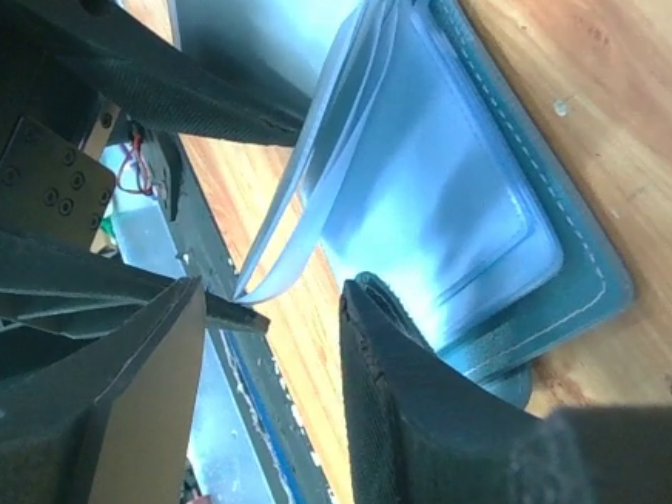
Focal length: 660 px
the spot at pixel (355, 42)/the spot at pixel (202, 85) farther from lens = The spot at pixel (202, 85)
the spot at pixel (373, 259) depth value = 7.5 in
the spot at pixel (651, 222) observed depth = 4.4 in
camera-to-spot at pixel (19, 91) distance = 7.6 in
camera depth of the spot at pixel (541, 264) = 5.2 in
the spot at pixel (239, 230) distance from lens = 13.7 in
